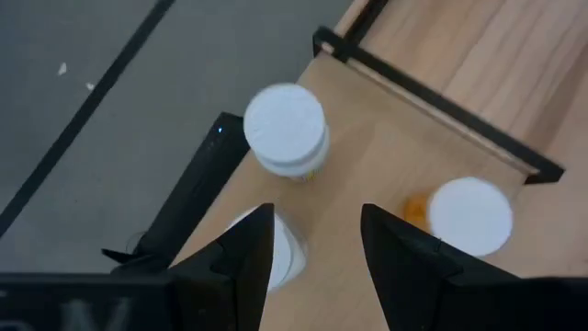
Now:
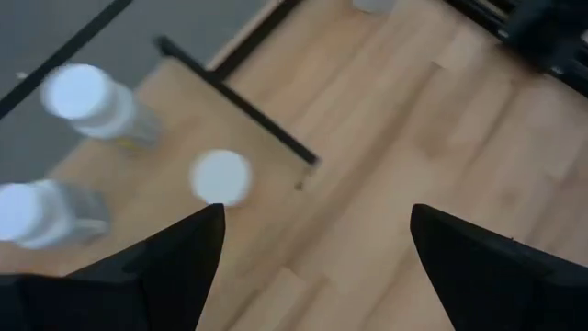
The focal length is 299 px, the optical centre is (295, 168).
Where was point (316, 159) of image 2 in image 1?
[563, 171]
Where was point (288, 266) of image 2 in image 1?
hidden
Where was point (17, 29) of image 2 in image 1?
[81, 44]
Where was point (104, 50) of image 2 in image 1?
[159, 50]
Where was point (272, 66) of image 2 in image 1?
[393, 45]
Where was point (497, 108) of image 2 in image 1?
out of view
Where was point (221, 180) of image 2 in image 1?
[474, 223]
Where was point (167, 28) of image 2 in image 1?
[216, 17]
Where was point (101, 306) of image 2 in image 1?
on the gripper
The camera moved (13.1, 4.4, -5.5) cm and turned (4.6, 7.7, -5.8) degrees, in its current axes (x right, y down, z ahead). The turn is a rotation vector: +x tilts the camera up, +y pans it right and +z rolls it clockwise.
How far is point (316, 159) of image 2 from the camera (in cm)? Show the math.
Match in image 1: (563, 171)
Lens distortion: small
Corrected for the turn = (563, 171) rotated by (-4.6, -7.7, 5.8) degrees = (497, 216)
Disparity in x = 497 − 316 = 181 px
Pixels from centre = 497 − 295 = 202 px
Depth = (focal length × move right − pixels from centre × move ahead) ÷ disparity = (299 × 13.1 − 202 × (-5.5)) ÷ 181 = (3916.9 − (-1111)) ÷ 181 = 5027.9 ÷ 181 = 27.8 cm
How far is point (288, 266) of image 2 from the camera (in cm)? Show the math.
Match in image 1: hidden, so can't triangulate
Depth ≈ 42.6 cm
